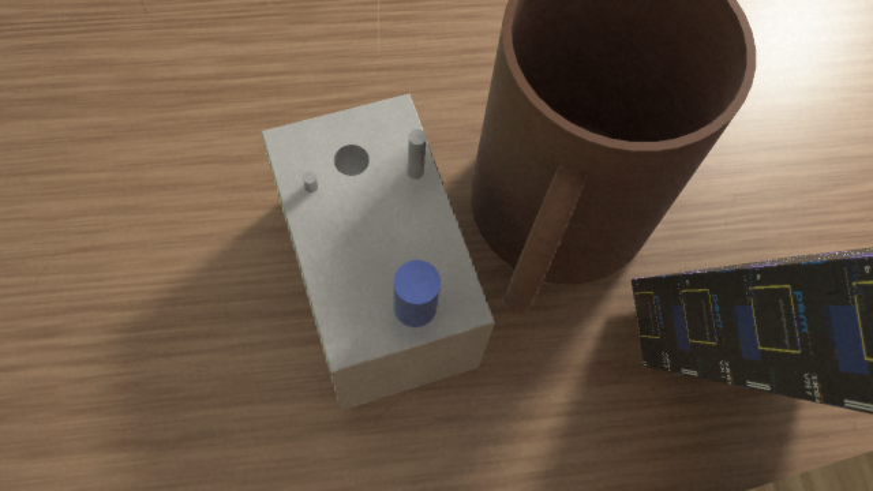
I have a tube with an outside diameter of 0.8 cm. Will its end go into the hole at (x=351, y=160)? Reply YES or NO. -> YES.
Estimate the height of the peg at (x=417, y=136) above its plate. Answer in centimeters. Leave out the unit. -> 2.5
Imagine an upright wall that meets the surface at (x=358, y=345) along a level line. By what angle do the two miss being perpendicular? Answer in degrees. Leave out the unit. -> 0
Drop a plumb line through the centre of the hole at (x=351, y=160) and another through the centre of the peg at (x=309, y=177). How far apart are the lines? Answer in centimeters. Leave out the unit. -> 1.8
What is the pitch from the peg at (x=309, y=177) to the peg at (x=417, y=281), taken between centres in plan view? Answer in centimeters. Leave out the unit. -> 5.8
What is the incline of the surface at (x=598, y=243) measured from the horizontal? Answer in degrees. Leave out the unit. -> 90
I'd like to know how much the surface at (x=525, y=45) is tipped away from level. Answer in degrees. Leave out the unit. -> 90
